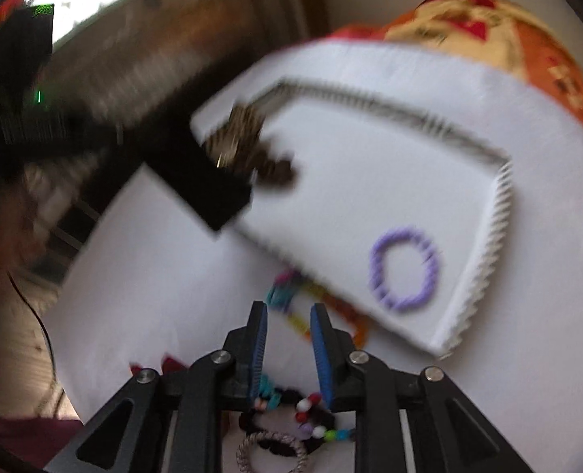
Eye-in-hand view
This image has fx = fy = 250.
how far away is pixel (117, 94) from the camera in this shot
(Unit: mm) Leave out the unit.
320
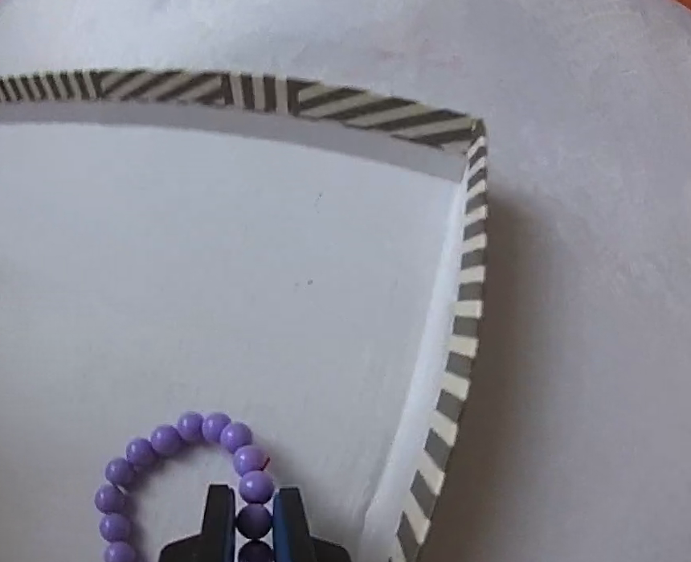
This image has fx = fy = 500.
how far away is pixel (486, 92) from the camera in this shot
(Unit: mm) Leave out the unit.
238
